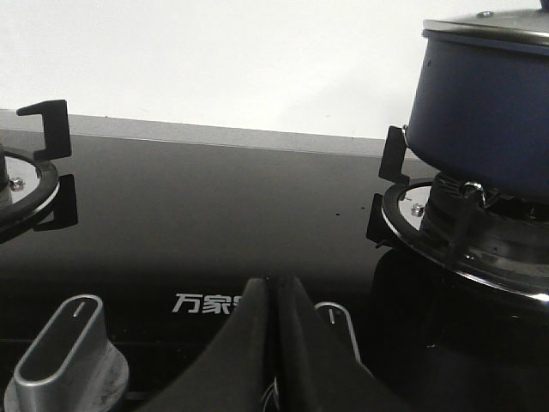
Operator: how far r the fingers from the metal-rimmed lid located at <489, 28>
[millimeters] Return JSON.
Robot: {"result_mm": 209}
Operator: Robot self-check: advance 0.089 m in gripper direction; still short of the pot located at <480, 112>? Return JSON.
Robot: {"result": true}
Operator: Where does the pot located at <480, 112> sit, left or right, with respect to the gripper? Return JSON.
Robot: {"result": "right"}
